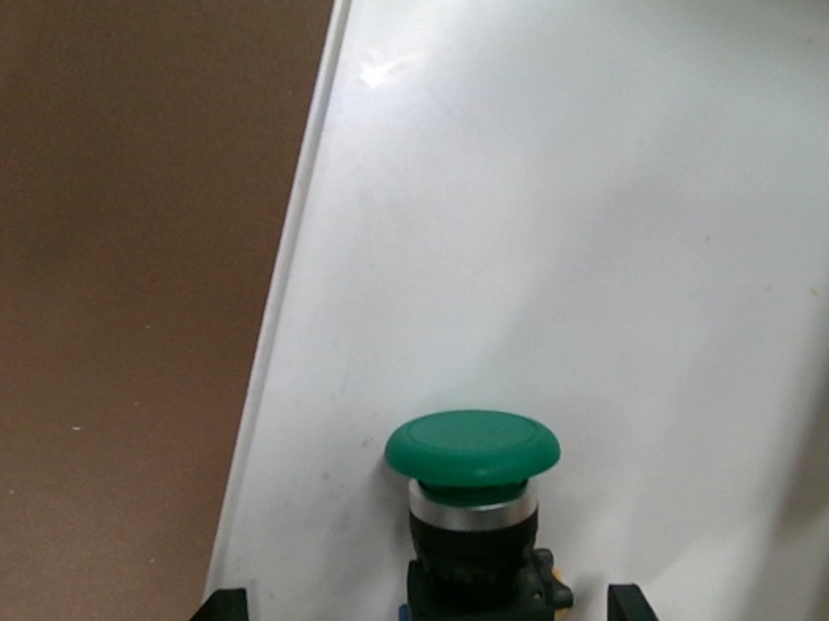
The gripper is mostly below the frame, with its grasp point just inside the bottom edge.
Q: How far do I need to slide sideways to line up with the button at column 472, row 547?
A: Right by 12 mm.
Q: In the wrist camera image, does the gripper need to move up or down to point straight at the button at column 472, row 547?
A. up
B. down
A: A.
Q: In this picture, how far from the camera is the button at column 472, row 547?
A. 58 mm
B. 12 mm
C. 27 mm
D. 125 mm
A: D.
